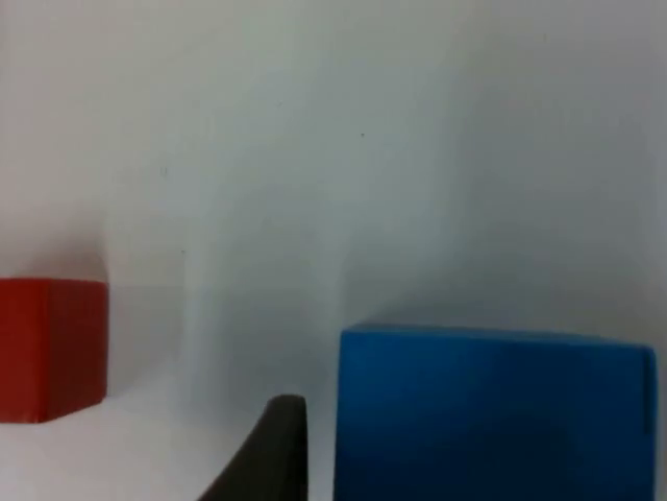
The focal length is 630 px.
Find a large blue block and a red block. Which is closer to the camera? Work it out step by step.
Large blue block: at (454, 414), depth ~ 10.3 cm
Red block: at (54, 320), depth ~ 13.7 cm
Compare the depths: 10.3 < 13.7
Answer: large blue block
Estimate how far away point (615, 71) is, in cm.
15.6
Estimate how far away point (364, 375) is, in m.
0.105
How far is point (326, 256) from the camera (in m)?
0.158
